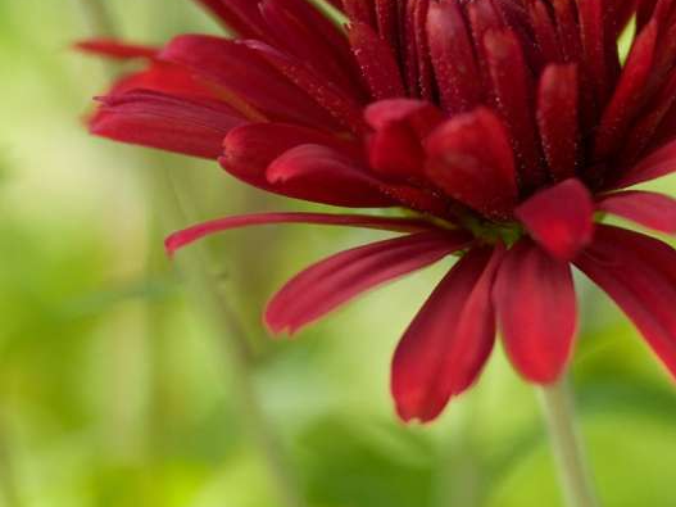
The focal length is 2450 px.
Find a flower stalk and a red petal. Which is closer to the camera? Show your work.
Flower stalk: pixel (191, 268), depth ≈ 21.4 cm
Red petal: pixel (293, 218), depth ≈ 17.6 cm
Comparison: 17.6 < 21.4
Closer to the camera: red petal
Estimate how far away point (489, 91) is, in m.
0.19
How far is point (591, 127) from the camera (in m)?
0.19
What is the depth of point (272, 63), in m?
0.19
